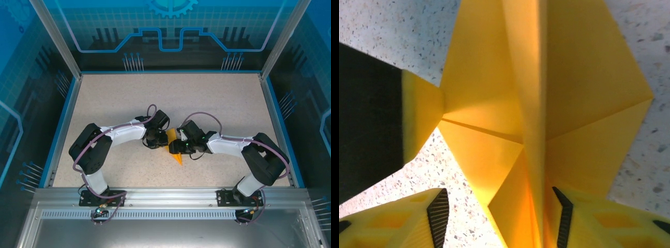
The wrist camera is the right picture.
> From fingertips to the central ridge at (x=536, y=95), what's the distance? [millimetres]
About 49 millimetres.
